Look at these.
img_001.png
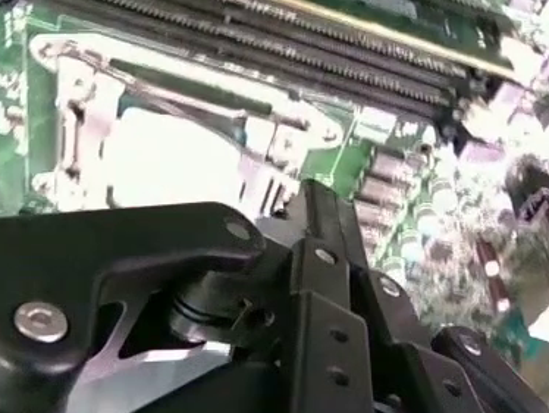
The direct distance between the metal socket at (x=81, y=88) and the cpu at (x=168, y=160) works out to 3.5 cm.
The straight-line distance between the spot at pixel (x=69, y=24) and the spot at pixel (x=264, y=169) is 7.6 cm.
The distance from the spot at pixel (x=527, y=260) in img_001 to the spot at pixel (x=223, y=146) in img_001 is 12.4 cm.
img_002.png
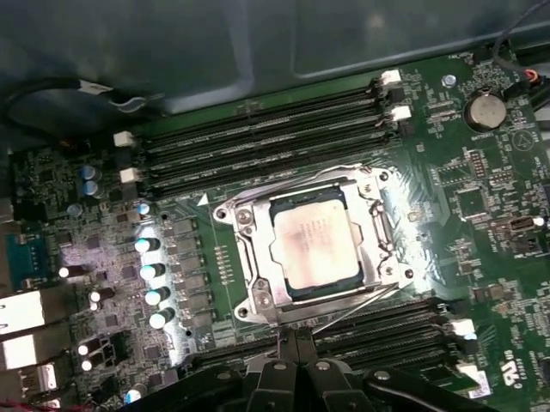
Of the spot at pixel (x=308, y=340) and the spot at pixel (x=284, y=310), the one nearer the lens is the spot at pixel (x=308, y=340).
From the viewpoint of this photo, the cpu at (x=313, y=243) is 18.3 cm away.
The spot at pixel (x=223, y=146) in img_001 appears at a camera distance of 19.5 cm.
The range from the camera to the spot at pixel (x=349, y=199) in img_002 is 18.7 cm.
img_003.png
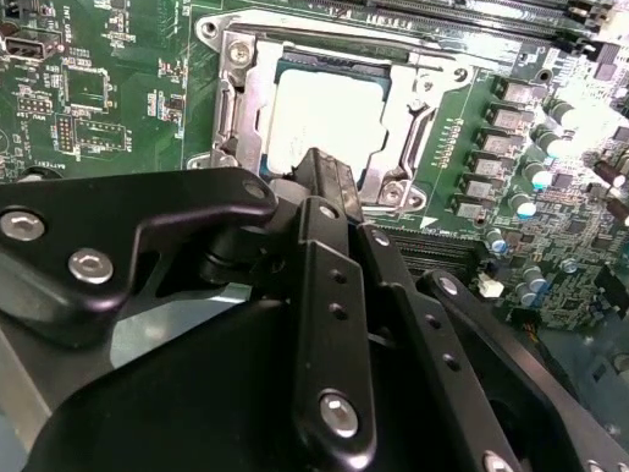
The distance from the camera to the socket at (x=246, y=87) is 17.4 cm.
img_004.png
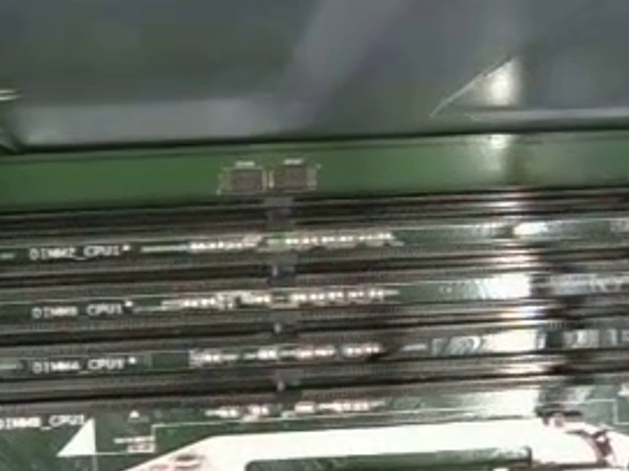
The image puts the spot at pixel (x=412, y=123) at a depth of 17.1 cm.
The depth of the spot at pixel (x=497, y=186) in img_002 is 19.3 cm.
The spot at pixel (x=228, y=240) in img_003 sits 10.5 cm from the camera.
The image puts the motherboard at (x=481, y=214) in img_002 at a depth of 19.2 cm.
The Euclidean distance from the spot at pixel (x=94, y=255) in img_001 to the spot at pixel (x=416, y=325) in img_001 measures 6.2 cm.
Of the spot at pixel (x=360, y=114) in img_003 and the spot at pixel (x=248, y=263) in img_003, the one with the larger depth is the spot at pixel (x=360, y=114) in img_003.
